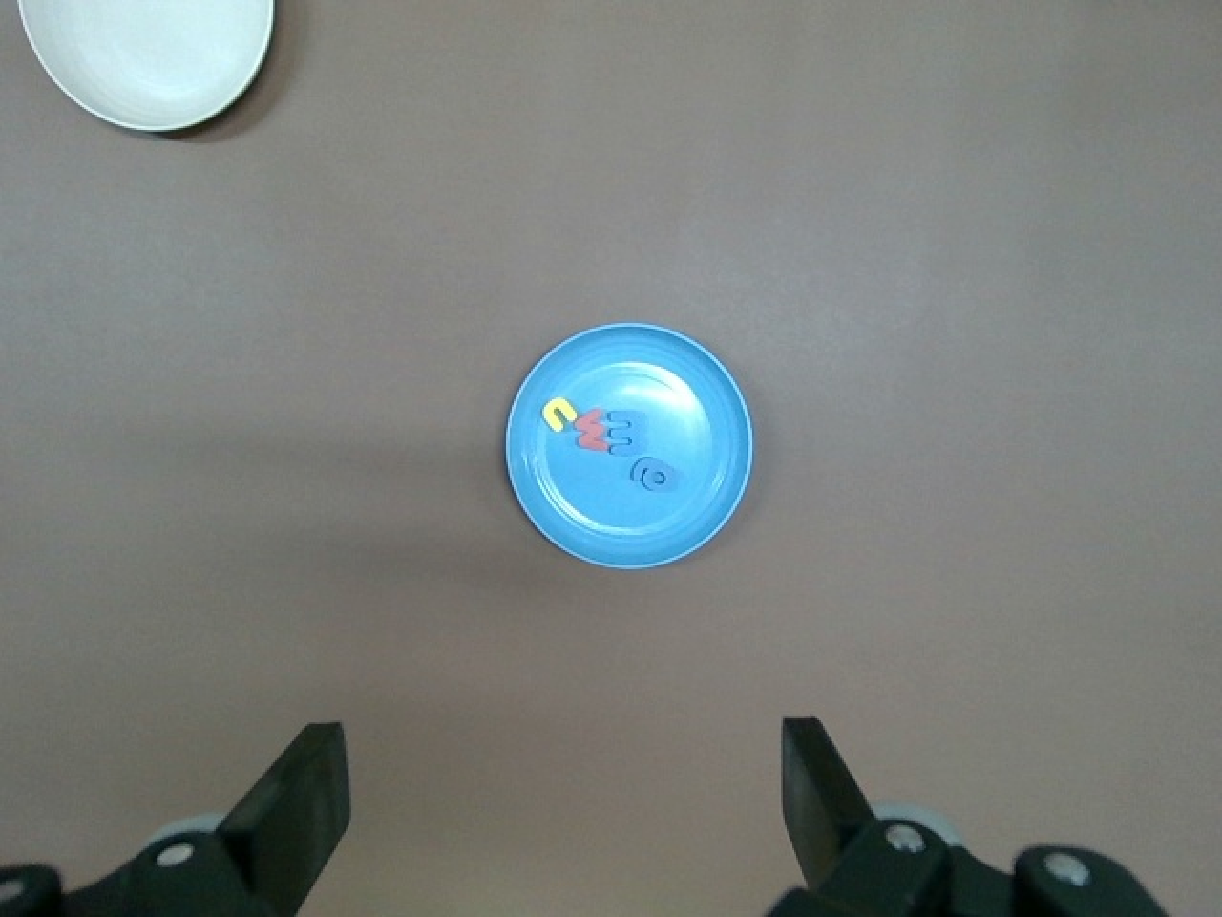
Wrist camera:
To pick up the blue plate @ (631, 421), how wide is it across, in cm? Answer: 19.6
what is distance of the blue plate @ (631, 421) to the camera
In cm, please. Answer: 60.7
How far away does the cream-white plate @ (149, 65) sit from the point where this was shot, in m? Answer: 0.579
